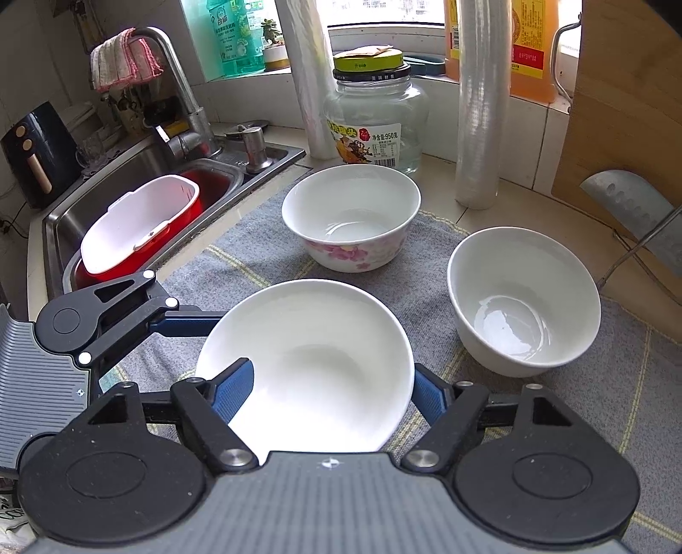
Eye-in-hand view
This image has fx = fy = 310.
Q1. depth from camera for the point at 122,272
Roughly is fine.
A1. 13 inches

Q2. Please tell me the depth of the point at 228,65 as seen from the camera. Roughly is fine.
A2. 20 inches

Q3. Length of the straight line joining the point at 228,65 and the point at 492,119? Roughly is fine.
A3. 22 inches

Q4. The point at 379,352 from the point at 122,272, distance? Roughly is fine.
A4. 13 inches

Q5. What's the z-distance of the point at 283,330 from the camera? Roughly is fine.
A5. 6 inches

